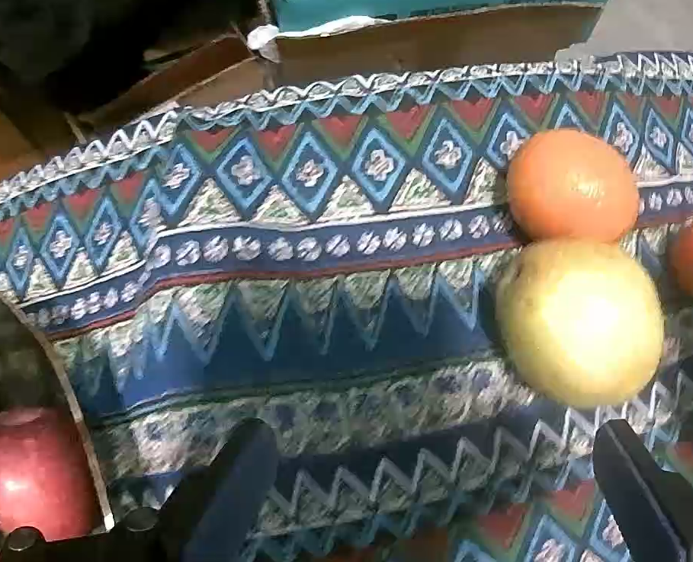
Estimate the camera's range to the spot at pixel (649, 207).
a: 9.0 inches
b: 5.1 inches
a: 9.0 inches
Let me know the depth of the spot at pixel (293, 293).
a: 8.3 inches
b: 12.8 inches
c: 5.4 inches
a: 8.3 inches
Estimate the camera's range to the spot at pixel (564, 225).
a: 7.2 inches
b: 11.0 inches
a: 7.2 inches
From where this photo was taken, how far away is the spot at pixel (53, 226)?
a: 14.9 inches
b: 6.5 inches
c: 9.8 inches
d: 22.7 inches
c: 9.8 inches
